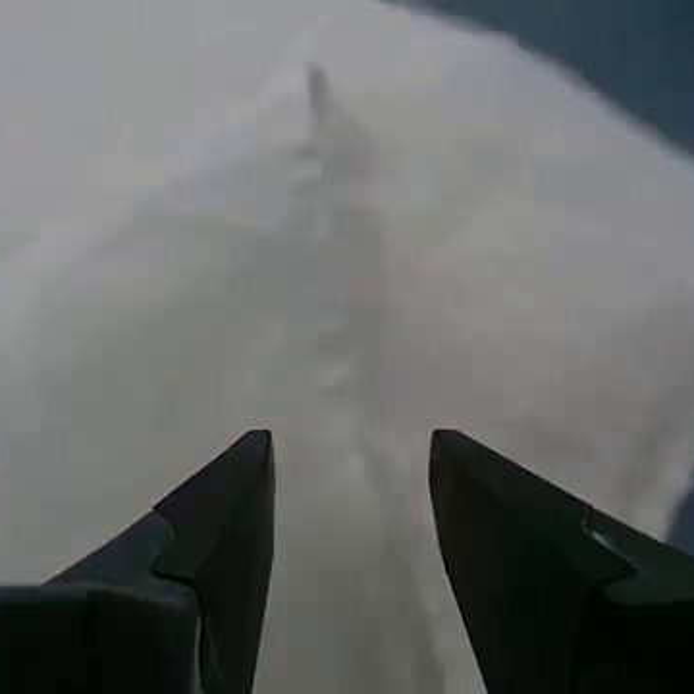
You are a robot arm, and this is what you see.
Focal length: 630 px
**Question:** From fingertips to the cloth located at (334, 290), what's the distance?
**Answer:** 7.4 cm

